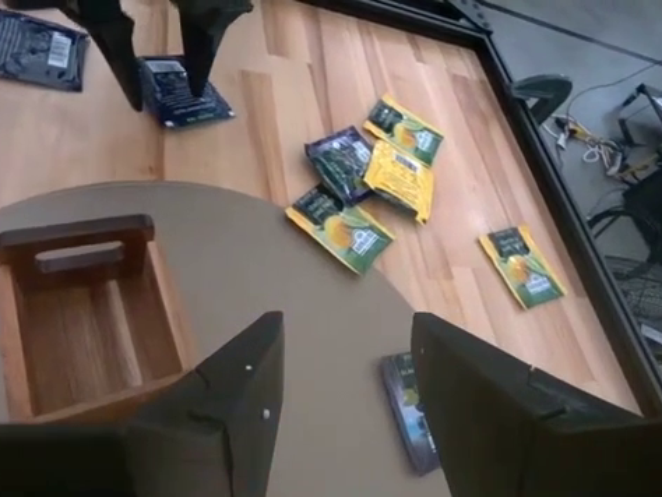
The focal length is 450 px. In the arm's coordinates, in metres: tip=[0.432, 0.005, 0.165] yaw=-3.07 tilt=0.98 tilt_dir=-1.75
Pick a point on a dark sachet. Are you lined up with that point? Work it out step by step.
Dark sachet: pixel (24, 49)
Where the gripper would land if it went straight down: (221, 451)
Offset right in the image ~ -0.177 m
Offset up in the image ~ 0.259 m
Image right, in the arm's axes = (cos(yaw), sin(yaw)) = (cos(-3.07), sin(-3.07)) = (-0.997, -0.072)
Image up, in the arm's axes = (-sin(yaw), cos(yaw)) = (0.072, -0.997)
Move = offset right * image right + offset up * image up = -0.177 * (-0.997, -0.072) + 0.259 * (0.072, -0.997) = (0.195, -0.245) m
New position = tip + move = (0.432, 0.005) + (0.195, -0.245) = (0.627, -0.240) m
Length of the move = sqrt(0.195**2 + (-0.245)**2) = 0.313 m
Lined up (within 0.02 m)? 0.313 >= 0.02, so no
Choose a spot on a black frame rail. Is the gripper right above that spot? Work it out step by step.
Black frame rail: pixel (641, 374)
Where the gripper would land if it went straight down: (221, 451)
Offset right in the image ~ 0.350 m
Offset up in the image ~ 0.079 m
Image right, in the arm's axes = (cos(yaw), sin(yaw)) = (cos(-3.07), sin(-3.07)) = (-0.997, -0.072)
Image up, in the arm's axes = (-sin(yaw), cos(yaw)) = (0.072, -0.997)
Move = offset right * image right + offset up * image up = 0.350 * (-0.997, -0.072) + 0.079 * (0.072, -0.997) = (-0.343, -0.104) m
New position = tip + move = (0.432, 0.005) + (-0.343, -0.104) = (0.089, -0.099) m
Length of the move = sqrt((-0.343)**2 + (-0.104)**2) = 0.358 m
Lined up (within 0.02 m)? 0.358 >= 0.02, so no
